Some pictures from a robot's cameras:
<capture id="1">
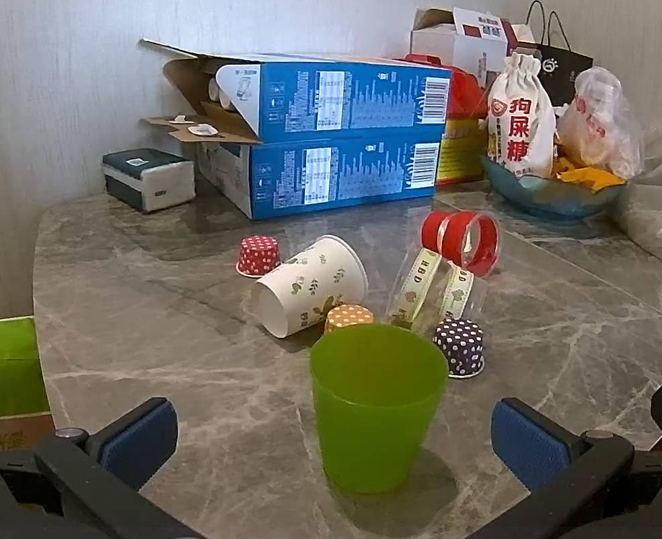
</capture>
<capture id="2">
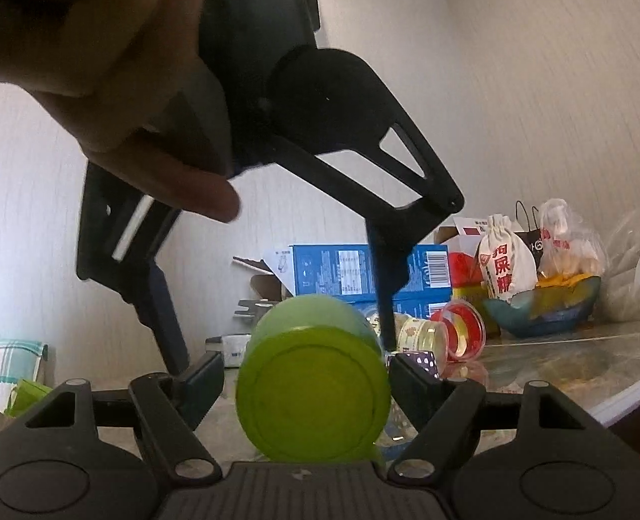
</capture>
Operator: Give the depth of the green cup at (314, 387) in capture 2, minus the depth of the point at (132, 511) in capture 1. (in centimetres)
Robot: 4.6 centimeters
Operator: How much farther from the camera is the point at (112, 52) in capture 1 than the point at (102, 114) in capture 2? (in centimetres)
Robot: 58.8 centimeters
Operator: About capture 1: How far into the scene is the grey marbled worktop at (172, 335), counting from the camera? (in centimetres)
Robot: 41.0 centimeters
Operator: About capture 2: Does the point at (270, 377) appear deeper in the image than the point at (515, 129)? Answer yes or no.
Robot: no
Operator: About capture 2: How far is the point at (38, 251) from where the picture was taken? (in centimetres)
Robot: 73.1 centimeters
